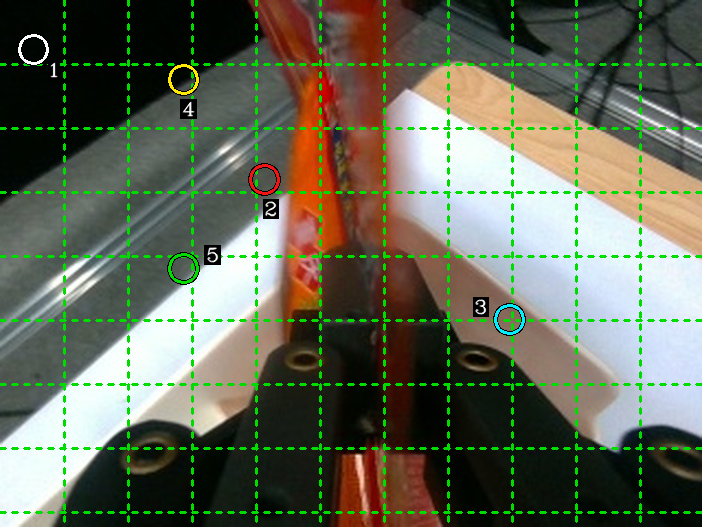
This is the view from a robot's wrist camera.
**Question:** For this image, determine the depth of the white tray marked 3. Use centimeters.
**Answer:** 20.1 cm

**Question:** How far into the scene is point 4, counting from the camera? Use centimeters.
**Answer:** 113.3 cm

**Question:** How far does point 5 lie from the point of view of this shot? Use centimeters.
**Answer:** 109.3 cm

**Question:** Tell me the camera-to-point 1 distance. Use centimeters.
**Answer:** 84.8 cm

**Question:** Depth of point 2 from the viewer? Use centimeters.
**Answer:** 118.2 cm

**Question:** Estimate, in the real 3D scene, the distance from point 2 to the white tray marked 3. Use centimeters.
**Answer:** 104.7 cm

